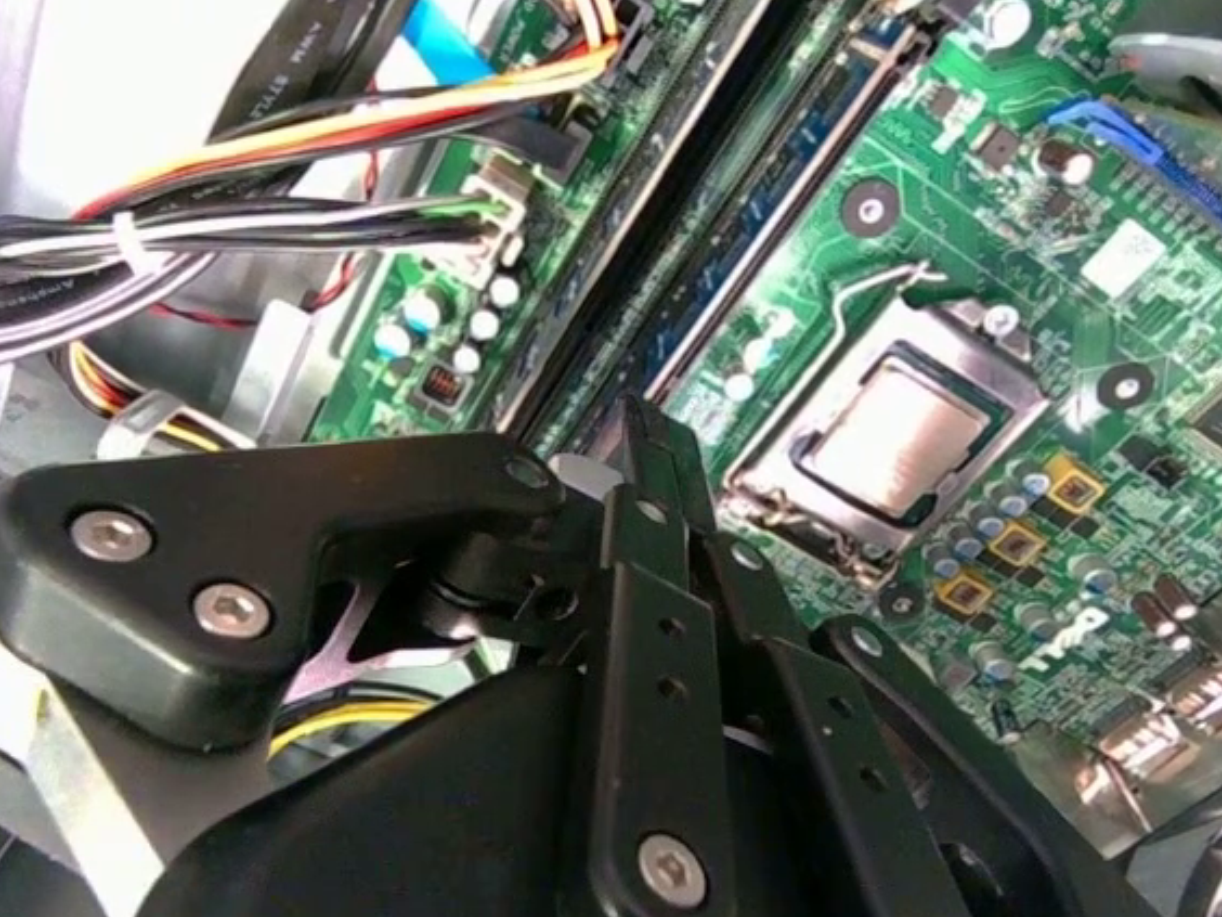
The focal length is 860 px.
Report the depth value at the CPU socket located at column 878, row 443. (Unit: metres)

0.197 m

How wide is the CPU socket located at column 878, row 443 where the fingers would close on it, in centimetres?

6.4 cm

